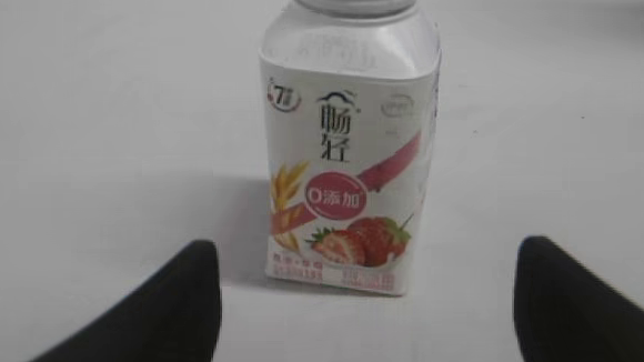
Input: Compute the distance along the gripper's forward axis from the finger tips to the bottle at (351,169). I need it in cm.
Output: Approx. 5.4 cm.
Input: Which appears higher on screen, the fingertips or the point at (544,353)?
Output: The fingertips.
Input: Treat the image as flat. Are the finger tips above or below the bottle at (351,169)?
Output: Below.
